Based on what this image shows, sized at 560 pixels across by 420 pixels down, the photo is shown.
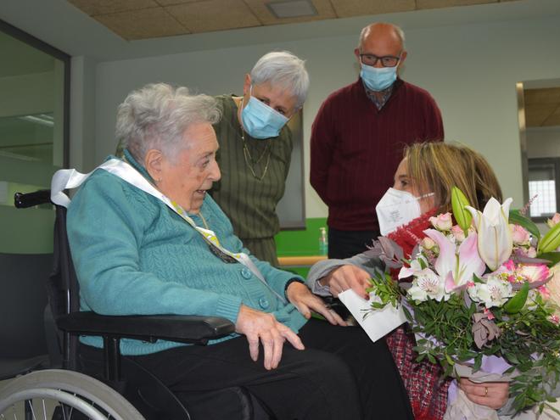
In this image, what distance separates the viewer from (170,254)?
1455 mm

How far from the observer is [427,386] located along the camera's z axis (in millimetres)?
1529

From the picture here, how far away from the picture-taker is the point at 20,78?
5.37 meters

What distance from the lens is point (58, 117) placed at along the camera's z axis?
5.89 m

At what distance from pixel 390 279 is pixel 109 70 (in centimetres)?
551

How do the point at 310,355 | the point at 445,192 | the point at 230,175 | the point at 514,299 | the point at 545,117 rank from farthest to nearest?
the point at 545,117 → the point at 230,175 → the point at 445,192 → the point at 310,355 → the point at 514,299

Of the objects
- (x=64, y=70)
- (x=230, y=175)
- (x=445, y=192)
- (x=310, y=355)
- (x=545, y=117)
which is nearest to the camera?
(x=310, y=355)

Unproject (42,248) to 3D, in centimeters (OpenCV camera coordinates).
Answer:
(-210, 34, 545)

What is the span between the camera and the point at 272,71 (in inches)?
84.5

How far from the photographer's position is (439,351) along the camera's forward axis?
114 centimetres

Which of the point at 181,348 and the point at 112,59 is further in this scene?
the point at 112,59

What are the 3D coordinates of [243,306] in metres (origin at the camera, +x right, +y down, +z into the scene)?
(-0.07, 0.20, 1.25)

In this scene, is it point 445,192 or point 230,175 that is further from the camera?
point 230,175

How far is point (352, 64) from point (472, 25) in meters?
1.10

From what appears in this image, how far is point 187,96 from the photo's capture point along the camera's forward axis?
1625 mm

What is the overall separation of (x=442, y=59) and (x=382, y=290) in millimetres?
4611

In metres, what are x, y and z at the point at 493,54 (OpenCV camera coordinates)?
(1.88, -1.36, 5.35)

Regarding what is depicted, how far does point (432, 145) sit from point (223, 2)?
3.59 m

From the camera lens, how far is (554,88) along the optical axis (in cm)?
757

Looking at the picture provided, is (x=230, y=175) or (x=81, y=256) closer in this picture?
(x=81, y=256)

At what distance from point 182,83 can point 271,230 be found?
4.07 m

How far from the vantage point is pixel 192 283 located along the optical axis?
56.6 inches

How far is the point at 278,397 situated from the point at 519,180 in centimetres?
462
